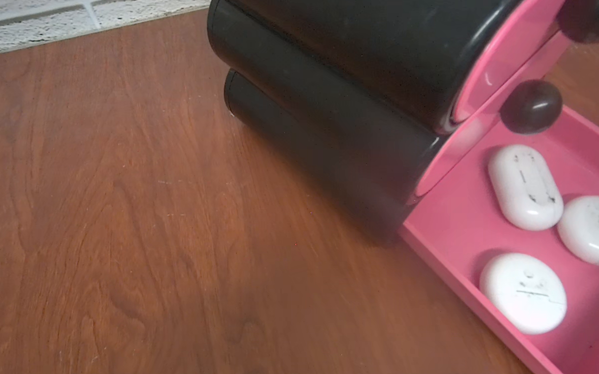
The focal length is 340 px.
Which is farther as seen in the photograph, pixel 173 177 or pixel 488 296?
pixel 173 177

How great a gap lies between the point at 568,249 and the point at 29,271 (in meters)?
0.421

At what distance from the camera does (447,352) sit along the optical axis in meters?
0.230

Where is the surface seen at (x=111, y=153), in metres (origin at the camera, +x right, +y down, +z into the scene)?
(-0.188, -0.031, 0.329)

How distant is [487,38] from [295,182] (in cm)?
19.8

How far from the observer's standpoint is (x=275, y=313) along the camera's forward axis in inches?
9.62

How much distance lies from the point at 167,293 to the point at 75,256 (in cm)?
9.1

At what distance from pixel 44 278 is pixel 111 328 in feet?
0.254

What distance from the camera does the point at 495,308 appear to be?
0.203m

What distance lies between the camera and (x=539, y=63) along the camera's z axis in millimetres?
210

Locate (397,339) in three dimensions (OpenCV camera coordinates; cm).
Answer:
(6.7, 10.0, 23.5)

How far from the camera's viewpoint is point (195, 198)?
0.298m

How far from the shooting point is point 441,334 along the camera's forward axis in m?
0.236

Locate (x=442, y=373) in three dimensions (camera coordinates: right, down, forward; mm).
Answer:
(94, 116, 223)

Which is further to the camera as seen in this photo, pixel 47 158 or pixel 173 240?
pixel 47 158

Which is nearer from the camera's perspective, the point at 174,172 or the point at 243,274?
the point at 243,274

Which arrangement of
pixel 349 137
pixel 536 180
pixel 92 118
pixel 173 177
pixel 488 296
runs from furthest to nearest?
pixel 92 118
pixel 173 177
pixel 536 180
pixel 488 296
pixel 349 137

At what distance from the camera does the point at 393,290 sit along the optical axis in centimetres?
25.2

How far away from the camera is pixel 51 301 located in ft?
0.830

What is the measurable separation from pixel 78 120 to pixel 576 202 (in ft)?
1.509

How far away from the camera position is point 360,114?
0.188 m

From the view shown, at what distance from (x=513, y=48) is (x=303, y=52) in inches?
4.20

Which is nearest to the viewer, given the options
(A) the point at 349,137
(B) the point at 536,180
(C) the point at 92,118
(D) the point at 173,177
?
(A) the point at 349,137
